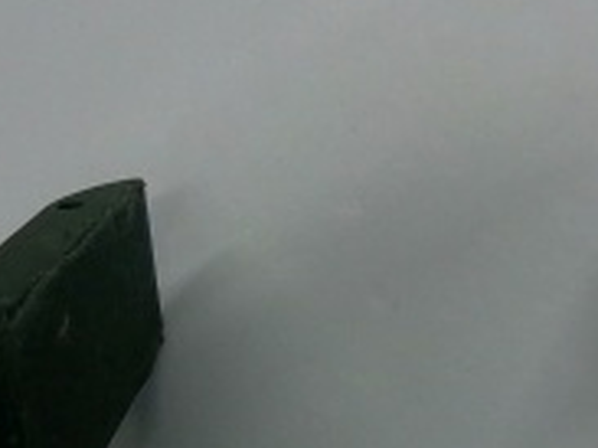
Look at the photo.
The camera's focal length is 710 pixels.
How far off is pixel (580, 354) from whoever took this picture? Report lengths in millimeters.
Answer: 110 millimeters.
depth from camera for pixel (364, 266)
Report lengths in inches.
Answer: 4.7 inches.
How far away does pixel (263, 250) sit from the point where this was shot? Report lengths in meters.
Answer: 0.121 meters.
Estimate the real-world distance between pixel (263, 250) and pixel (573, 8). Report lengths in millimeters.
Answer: 76 millimeters.
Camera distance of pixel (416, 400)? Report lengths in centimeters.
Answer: 11.0 centimeters.
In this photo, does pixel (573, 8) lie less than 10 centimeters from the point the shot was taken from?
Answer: No.
